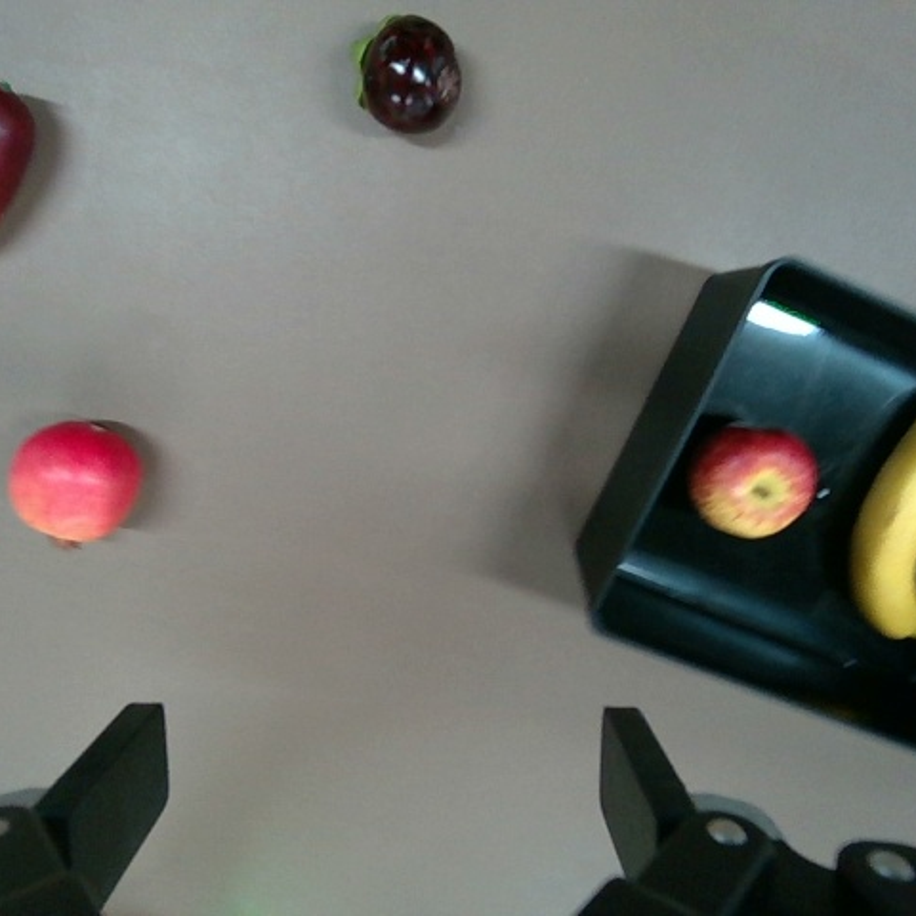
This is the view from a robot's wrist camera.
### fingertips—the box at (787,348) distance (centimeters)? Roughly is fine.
Around 45 centimeters.

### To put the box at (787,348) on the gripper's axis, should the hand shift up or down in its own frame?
Up.

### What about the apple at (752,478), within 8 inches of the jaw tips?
Nope.

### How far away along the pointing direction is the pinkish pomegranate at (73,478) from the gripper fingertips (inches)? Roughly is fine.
Around 12 inches.

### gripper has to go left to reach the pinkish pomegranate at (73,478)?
Yep.

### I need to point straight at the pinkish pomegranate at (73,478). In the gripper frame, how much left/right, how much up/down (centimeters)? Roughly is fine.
Left 21 centimeters; up 3 centimeters.

